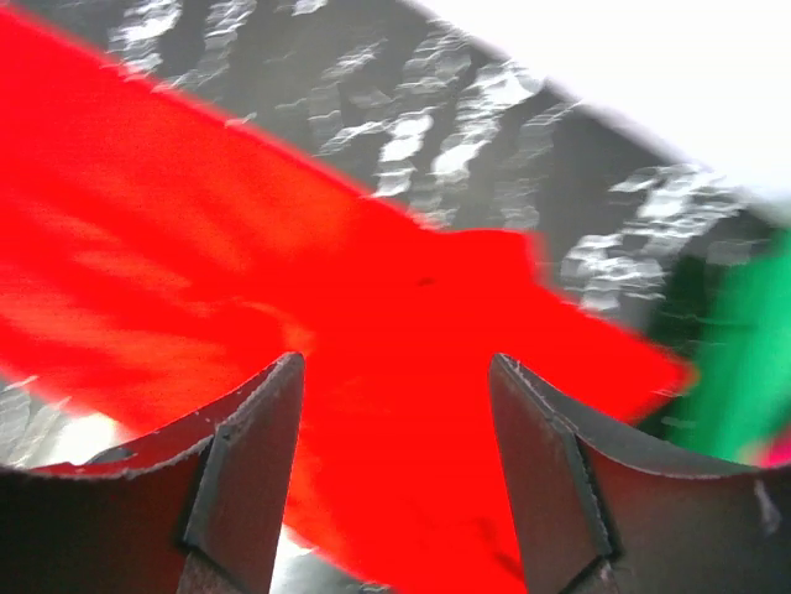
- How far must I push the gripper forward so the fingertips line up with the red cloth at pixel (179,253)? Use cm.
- 12.5 cm or so.
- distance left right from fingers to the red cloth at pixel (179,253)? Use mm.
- Roughly 128 mm to the left for the red cloth at pixel (179,253).
